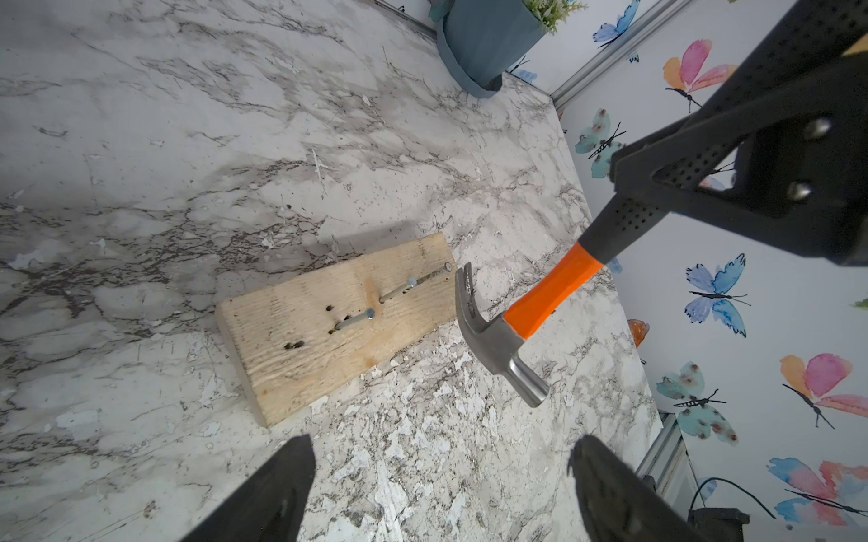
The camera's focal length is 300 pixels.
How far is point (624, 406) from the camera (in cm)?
53.5
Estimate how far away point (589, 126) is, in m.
0.714
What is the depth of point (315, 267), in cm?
26.7
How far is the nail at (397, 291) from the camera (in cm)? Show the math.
Actual size ~ 3.9 cm
Edge pixels: (380, 303), (416, 280)
Size in pixels = sqrt((416 - 380)**2 + (303 - 280)**2) = 43 px
Distance from the camera = focal length * actual size / size in pixels = 300 * 3.9 / 43 = 27.2 cm
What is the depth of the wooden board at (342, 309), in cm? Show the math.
Actual size ~ 7.9 cm
Edge pixels: (326, 267), (367, 370)
Size in pixels = sqrt((367 - 326)**2 + (370 - 267)**2) = 111 px
Distance from the camera = focal length * actual size / size in pixels = 300 * 7.9 / 111 = 21.4 cm
